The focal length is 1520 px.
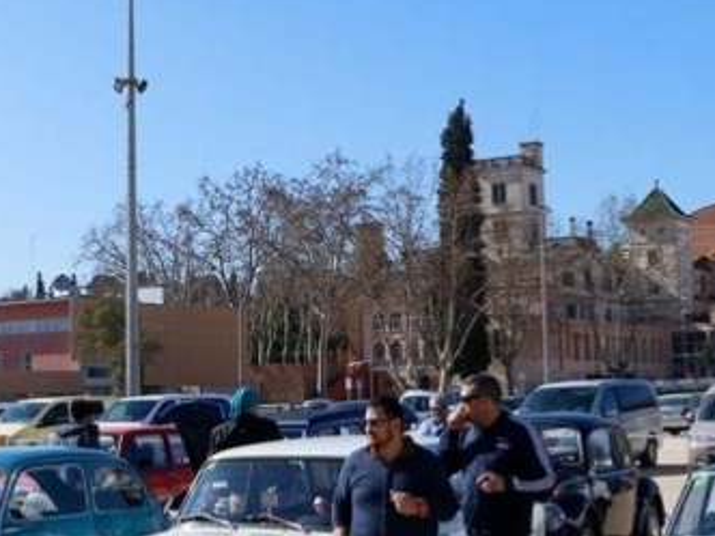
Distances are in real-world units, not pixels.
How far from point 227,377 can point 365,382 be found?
9.71 metres

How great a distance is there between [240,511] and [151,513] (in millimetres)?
2936

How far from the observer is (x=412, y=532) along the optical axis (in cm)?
858

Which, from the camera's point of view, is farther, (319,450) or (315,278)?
(315,278)

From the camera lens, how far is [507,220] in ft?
248

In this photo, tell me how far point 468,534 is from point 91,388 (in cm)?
6618

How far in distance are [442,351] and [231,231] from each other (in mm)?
16730

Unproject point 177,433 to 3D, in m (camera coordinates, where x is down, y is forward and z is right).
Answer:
(2.06, 18.76, -2.23)

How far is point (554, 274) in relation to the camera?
2942 inches

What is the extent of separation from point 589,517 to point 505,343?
60.4 m

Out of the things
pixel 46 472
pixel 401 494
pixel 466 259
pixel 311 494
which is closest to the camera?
pixel 401 494

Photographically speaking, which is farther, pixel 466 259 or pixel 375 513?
pixel 466 259

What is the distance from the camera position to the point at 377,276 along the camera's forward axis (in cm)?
6817

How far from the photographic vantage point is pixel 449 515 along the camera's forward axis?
8.74 meters

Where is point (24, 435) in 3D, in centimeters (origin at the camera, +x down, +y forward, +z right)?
(313, 2794, -619)

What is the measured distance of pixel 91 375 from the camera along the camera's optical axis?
74.2m

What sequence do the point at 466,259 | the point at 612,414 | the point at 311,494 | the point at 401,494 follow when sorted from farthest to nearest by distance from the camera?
the point at 466,259 → the point at 612,414 → the point at 311,494 → the point at 401,494

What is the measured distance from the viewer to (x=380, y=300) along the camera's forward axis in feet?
224

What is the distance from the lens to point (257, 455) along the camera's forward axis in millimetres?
10843

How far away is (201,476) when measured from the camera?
10917 mm

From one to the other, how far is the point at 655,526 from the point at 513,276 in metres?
54.0

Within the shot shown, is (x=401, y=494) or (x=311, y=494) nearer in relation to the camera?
(x=401, y=494)

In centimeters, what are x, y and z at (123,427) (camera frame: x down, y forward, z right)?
(217, 2049, -318)
